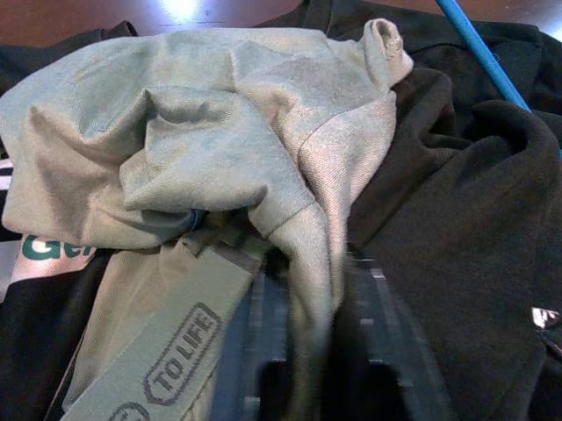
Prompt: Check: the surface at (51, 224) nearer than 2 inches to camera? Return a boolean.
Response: false

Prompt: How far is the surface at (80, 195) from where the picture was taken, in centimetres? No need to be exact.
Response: Somewhere near 11 centimetres.

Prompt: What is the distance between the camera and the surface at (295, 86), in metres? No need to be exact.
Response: 0.11 metres.

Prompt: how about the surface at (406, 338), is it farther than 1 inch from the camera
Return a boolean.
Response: true

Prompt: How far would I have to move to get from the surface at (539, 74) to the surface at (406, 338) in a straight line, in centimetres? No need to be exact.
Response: ~23 centimetres

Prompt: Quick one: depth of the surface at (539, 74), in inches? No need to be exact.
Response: Roughly 9 inches from the viewpoint.

